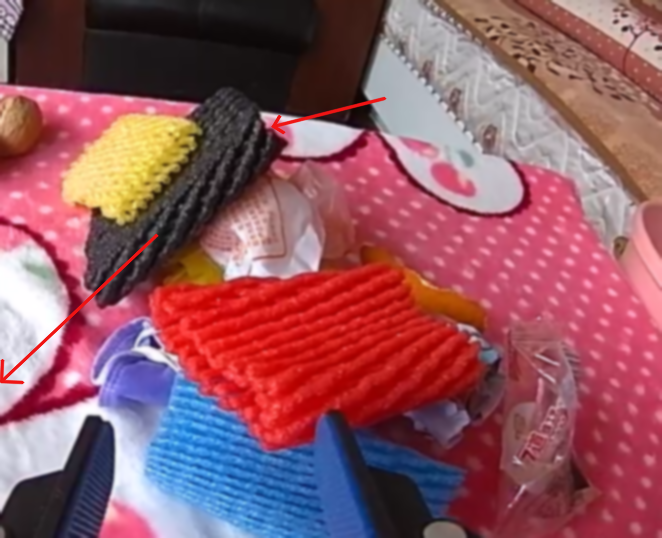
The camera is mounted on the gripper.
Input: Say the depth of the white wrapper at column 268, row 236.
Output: 0.21 m
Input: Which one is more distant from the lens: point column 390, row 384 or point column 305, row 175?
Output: Point column 305, row 175
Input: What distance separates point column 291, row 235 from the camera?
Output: 0.22 m
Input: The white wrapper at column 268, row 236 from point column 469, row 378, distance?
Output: 0.09 m
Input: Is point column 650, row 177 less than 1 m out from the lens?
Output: Yes
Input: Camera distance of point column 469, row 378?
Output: 0.17 m
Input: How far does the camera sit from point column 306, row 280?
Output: 0.18 m
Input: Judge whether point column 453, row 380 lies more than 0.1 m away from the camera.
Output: Yes
